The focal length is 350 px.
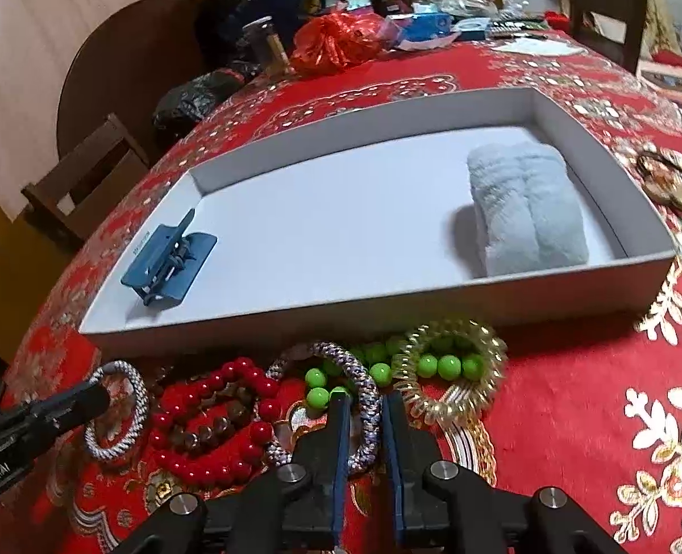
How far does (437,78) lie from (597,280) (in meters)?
0.417

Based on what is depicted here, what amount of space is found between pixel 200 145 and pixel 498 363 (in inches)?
23.63

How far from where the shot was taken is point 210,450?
0.139m

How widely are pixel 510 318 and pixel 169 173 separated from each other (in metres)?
0.554

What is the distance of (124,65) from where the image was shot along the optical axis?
87.6 cm

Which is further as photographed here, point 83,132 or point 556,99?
point 83,132

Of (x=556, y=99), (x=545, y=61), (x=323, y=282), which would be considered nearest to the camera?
(x=323, y=282)

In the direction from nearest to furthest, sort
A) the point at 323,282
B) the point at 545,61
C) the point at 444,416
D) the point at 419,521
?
the point at 419,521, the point at 444,416, the point at 323,282, the point at 545,61

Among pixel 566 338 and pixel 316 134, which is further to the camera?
pixel 316 134

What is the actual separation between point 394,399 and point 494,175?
0.108m

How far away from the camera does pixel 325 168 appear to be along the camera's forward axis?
0.286 m

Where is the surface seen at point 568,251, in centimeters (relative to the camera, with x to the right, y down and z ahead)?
(8.5, -1.2, 11.2)

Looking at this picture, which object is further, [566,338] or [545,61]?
[545,61]

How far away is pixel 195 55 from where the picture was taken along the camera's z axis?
1178 mm

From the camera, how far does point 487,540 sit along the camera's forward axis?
4.8cm

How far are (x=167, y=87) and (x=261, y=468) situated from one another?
1.362m

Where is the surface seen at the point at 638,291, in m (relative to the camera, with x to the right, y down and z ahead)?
(0.118, 0.002, 0.103)

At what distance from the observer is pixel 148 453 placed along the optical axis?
5.85 inches

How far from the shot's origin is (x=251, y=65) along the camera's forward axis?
42.08 inches

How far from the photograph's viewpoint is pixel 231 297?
0.207 meters

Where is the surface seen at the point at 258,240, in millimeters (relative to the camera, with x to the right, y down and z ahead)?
(-57, -26, 241)

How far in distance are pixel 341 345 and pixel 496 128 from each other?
0.227 m

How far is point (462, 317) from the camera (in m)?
0.125
